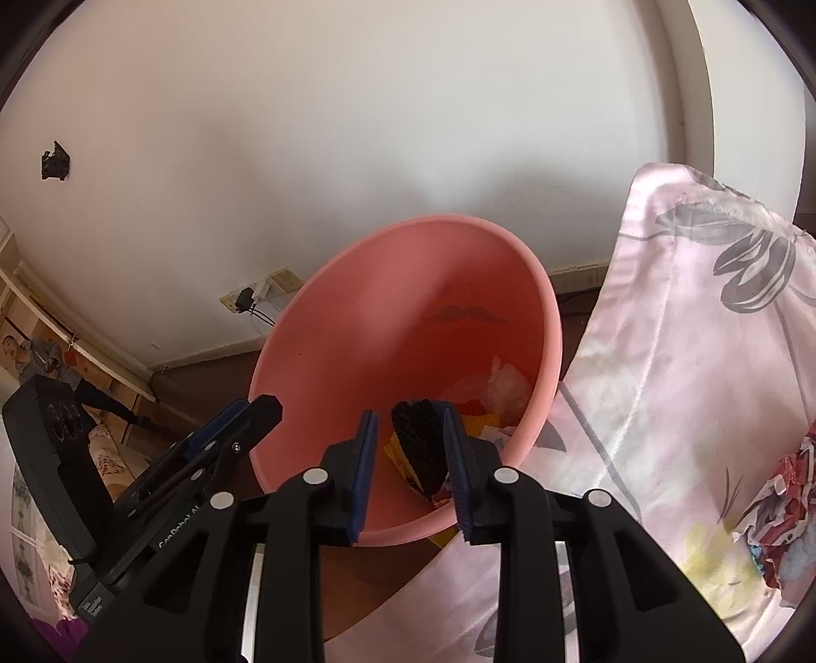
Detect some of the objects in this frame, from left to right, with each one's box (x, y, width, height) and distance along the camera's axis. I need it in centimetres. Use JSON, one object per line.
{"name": "wall power socket", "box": [219, 268, 84, 45], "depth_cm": 87.9}
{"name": "black power plug", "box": [235, 287, 19, 26], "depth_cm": 87.9}
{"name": "pink plastic bucket", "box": [250, 215, 312, 331], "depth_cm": 30.5}
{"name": "yellow wrapper", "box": [384, 414, 116, 85], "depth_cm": 31.2}

